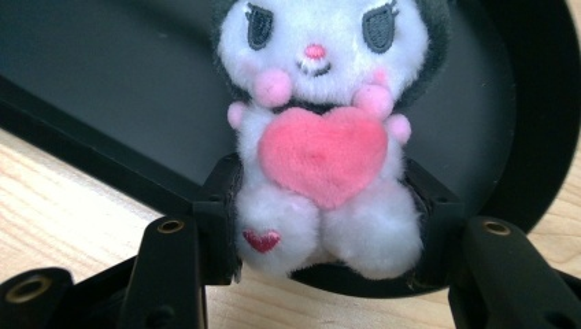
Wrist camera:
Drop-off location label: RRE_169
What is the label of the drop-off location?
The drop-off location is labeled RRE_169.
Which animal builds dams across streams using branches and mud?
The beaver
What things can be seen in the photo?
A plush toy holding a pink heart, a black tray, black gripper jaws and a light wood surface.
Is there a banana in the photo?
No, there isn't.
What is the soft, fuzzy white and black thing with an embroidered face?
A plush toy
Please estimate how far the black oval tray at pixel (103,82) lies from the spot at pixel (506,177). Report lengths in inches.
Looks like 7.1 inches.
